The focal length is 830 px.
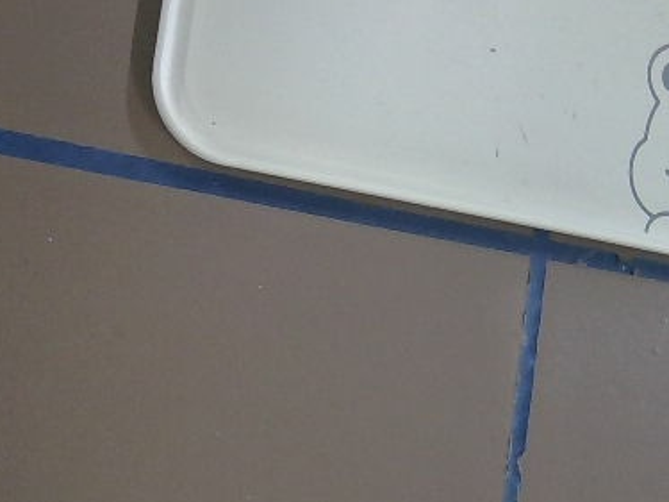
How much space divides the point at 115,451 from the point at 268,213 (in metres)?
0.117

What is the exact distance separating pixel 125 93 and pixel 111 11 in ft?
0.108

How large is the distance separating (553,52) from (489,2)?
0.139 ft

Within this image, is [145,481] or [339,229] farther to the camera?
[339,229]

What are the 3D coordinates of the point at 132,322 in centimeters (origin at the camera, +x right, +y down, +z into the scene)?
(-8.1, 2.9, 32.7)

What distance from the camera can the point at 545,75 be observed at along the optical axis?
16.50 inches

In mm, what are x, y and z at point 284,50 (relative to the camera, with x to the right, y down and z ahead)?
(-22, -86, 359)

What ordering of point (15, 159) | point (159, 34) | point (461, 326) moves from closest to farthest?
point (15, 159), point (159, 34), point (461, 326)

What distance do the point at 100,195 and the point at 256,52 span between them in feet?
0.298

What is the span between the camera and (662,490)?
0.446 metres

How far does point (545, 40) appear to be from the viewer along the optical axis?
0.420m

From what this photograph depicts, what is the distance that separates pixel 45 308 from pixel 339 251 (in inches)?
5.09

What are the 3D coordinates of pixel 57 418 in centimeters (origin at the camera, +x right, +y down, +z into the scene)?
(-10.8, 6.5, 31.3)

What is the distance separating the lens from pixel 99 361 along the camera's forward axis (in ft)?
1.052

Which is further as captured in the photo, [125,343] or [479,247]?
[479,247]

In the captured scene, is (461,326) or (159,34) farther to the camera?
(461,326)

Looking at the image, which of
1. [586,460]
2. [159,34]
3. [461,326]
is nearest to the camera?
[159,34]

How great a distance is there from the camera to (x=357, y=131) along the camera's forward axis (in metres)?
0.373

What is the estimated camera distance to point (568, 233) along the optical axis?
41.0 centimetres

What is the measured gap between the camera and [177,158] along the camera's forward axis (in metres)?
0.337

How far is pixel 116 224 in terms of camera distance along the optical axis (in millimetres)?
326

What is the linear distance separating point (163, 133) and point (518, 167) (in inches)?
6.85

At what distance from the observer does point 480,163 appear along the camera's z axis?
40.0cm
